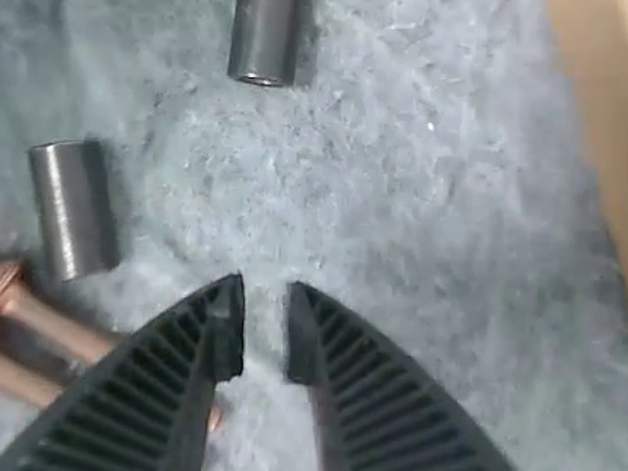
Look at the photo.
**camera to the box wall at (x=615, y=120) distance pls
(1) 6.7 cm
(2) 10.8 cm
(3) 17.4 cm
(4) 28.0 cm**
3

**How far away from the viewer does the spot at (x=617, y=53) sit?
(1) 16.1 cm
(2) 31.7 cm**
1

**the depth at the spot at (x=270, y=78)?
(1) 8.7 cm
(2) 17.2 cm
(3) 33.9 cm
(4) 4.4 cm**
2

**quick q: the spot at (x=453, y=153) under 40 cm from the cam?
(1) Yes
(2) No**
1

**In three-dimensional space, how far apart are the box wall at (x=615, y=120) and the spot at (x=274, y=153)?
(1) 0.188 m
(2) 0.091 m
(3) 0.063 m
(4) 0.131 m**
2

